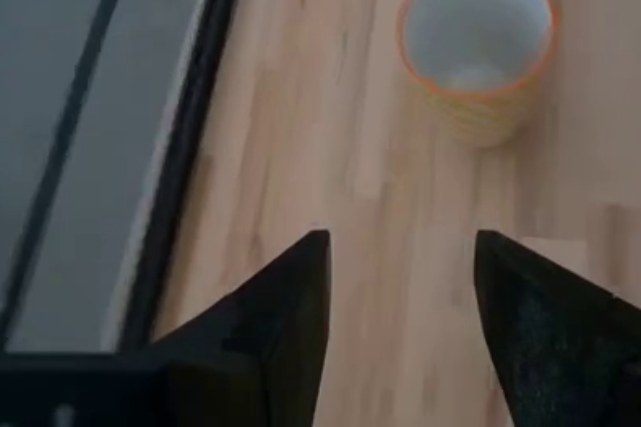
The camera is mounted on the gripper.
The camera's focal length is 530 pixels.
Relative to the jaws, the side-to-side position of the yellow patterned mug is 6.0 cm to the right.
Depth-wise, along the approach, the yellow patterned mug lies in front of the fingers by 24.4 cm.
